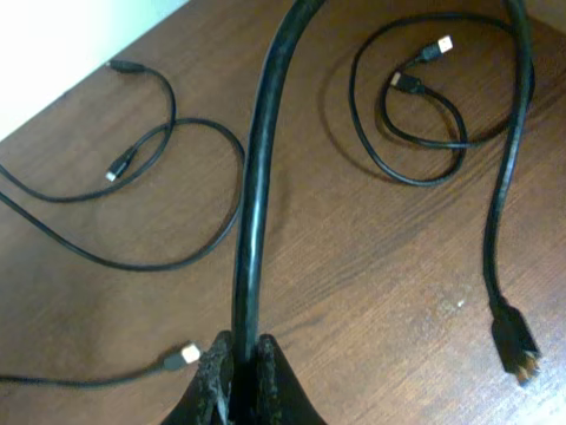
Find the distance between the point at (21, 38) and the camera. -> 399 mm
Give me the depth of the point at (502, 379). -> 300 mm
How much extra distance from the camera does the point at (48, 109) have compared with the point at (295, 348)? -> 145 mm
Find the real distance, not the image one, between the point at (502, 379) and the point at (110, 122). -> 464 mm
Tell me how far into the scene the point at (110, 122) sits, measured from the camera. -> 445 mm
